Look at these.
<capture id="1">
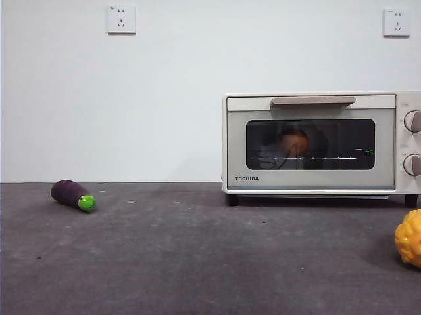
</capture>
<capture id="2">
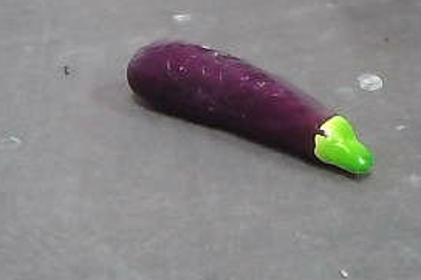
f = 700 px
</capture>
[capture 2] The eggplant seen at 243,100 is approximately 0.039 meters in width.
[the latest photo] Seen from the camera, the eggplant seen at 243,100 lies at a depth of 0.388 meters.
